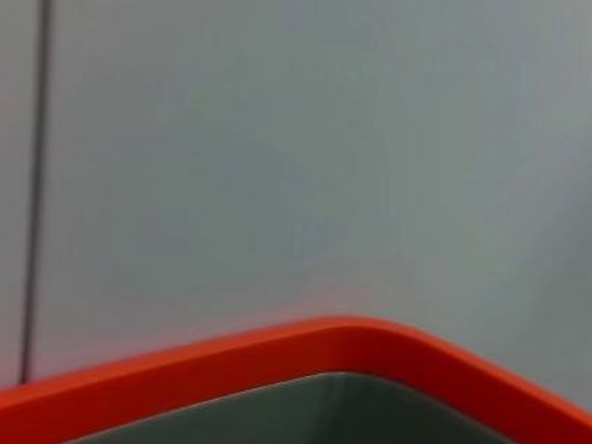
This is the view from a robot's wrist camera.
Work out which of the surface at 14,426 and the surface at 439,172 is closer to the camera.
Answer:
the surface at 14,426
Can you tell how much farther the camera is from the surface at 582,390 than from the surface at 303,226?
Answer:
~10.1 in
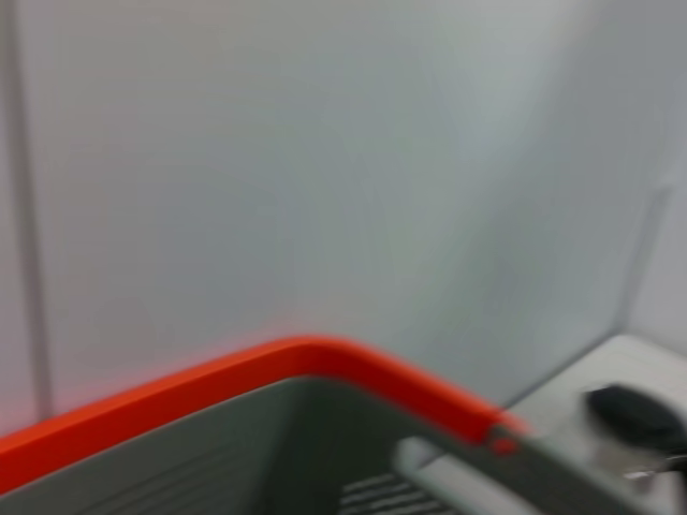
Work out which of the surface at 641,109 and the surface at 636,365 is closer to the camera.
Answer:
the surface at 641,109
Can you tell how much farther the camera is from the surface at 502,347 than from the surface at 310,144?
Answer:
~11.0 in
